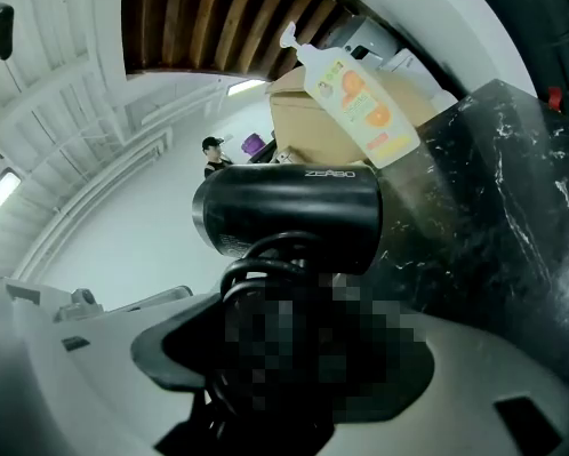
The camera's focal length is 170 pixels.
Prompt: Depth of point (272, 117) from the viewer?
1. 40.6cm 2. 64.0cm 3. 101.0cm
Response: 1

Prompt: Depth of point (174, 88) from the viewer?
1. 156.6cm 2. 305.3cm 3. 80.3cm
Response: 1

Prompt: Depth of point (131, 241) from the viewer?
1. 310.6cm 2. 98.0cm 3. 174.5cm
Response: 3

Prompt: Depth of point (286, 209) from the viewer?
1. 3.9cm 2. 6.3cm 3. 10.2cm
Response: 3

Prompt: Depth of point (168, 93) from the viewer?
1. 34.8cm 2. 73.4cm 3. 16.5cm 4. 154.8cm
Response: 4

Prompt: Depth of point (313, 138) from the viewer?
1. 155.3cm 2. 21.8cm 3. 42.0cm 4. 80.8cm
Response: 3

